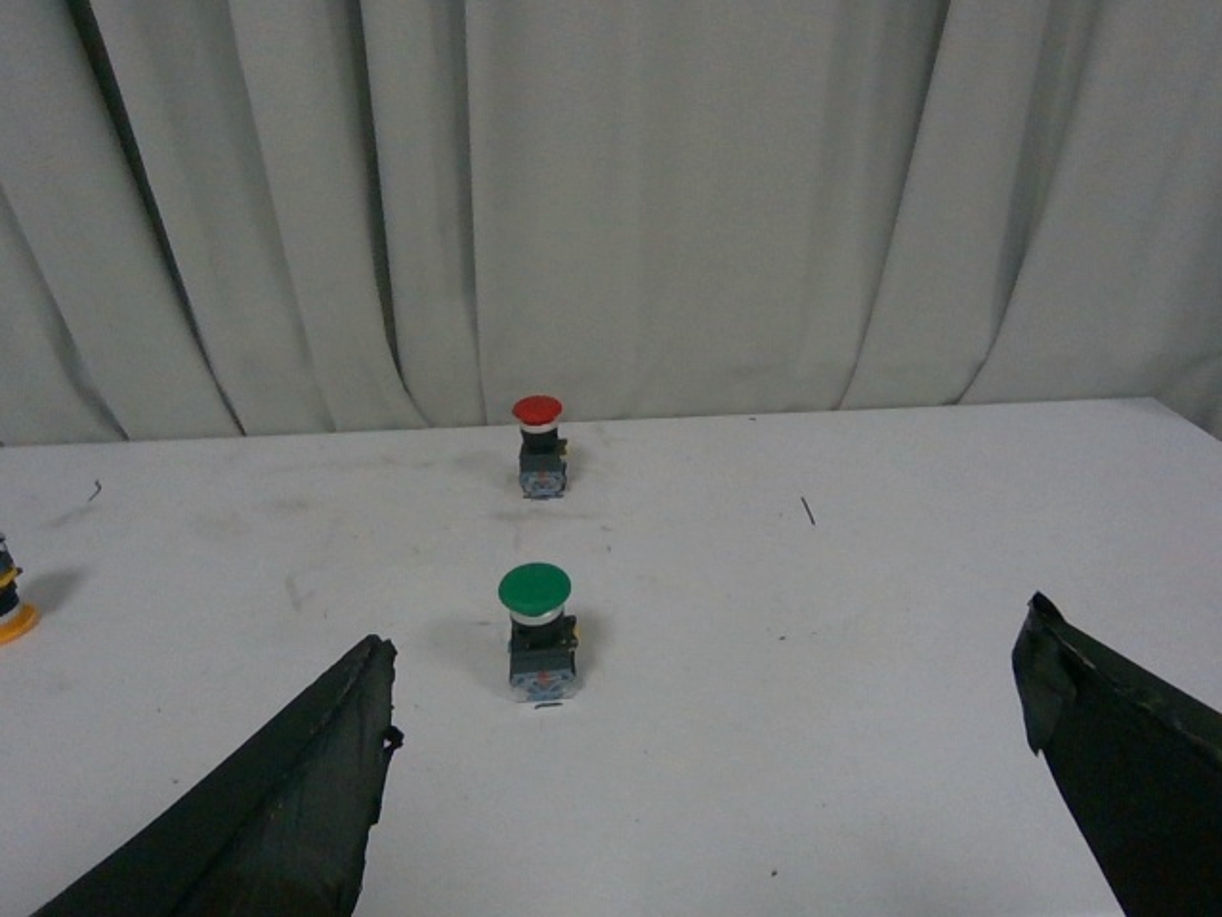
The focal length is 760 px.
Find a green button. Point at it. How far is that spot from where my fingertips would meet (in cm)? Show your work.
Where the fingertips would meet: pixel (672, 638), depth: about 10.0 cm
Green button: pixel (531, 591), depth: about 39.6 cm
Forward = object depth - fingertip depth = 39.6 - 10.0 = 29.6 cm
Right of the fingertips: about -5.0 cm
Down from the fingertips: about 4.2 cm
Straight-line distance = sqrt(forward^2 + right^2 + down^2) = sqrt(29.6^2 + (-5.0)^2 + 4.2^2) = 30.3 cm
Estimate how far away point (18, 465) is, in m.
0.681
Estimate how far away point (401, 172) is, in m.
0.566
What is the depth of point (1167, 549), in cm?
53.6
